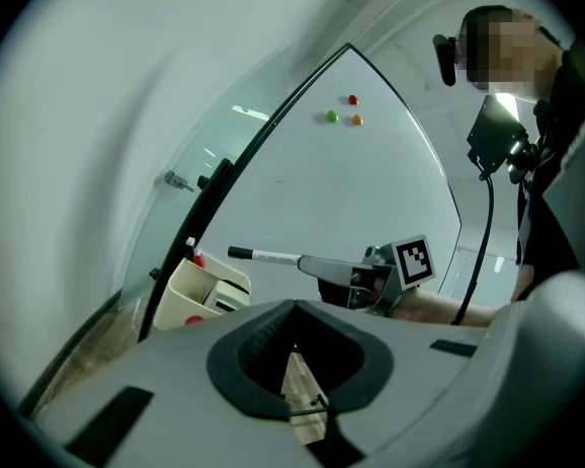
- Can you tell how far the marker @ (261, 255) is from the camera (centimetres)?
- 22.3 cm
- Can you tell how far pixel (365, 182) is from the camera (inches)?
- 13.7 in
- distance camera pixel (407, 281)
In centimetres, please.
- 16.1 cm
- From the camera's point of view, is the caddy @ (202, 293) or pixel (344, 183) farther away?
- Pixel (344, 183)
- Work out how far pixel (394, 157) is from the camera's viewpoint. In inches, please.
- 14.6 in
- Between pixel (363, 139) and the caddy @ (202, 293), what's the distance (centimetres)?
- 47.9 cm
